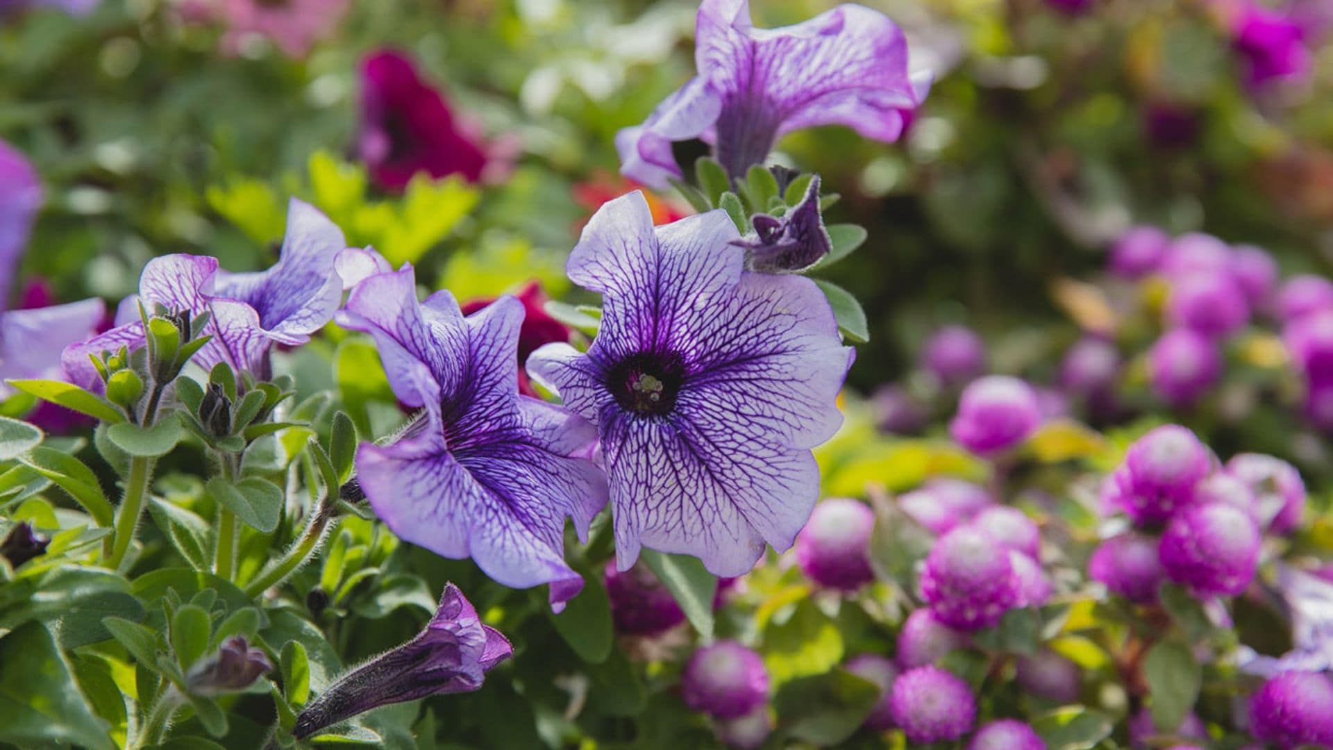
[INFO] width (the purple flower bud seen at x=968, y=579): 20 mm
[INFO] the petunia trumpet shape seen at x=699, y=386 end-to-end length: 72 mm
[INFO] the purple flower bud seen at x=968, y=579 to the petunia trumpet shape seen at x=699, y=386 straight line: 80 mm
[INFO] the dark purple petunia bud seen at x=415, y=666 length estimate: 41 mm
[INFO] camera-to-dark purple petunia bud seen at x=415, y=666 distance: 307 mm
